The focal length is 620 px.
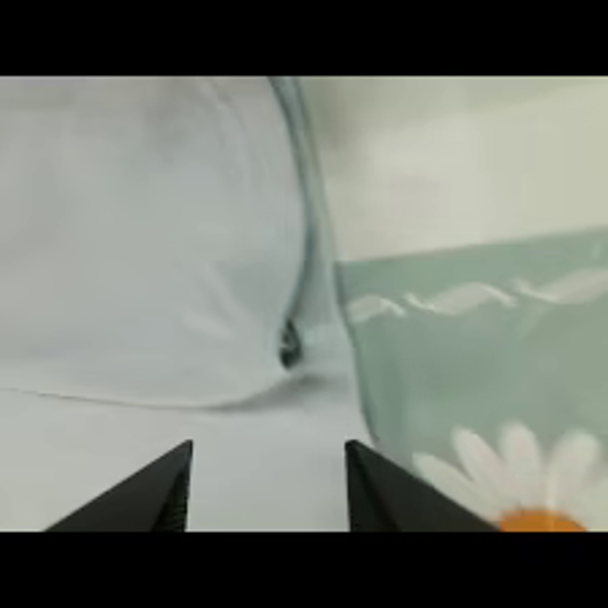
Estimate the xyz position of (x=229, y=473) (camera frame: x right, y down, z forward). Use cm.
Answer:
(-1.8, 7.1, 32.5)

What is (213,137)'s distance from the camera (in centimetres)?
22.0

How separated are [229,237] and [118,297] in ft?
0.239

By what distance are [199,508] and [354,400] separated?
0.445 ft

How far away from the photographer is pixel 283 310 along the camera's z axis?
251 millimetres

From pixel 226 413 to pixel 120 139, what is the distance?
0.135 m

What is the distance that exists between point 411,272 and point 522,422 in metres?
0.074

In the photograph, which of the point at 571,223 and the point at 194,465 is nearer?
the point at 571,223

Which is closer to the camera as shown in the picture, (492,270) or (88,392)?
(492,270)

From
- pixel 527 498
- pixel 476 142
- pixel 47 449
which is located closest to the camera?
pixel 476 142

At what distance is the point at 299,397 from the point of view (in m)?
0.276

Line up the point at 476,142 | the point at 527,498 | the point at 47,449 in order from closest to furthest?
the point at 476,142 < the point at 527,498 < the point at 47,449

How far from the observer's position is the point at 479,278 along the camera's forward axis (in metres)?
0.210

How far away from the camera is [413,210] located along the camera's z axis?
0.673 ft

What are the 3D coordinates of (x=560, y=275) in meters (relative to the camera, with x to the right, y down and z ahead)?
(0.094, -0.020, 0.198)

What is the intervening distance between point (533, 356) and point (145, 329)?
0.167 m

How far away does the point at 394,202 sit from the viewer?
0.206 m

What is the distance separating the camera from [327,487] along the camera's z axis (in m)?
0.301

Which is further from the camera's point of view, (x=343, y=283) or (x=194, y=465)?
(x=194, y=465)

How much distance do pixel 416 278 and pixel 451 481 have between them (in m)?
0.098

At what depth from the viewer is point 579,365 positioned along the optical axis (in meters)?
0.214

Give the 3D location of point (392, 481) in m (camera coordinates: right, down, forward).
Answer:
(0.033, 0.037, 0.159)

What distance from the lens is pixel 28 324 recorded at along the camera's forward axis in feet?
1.064
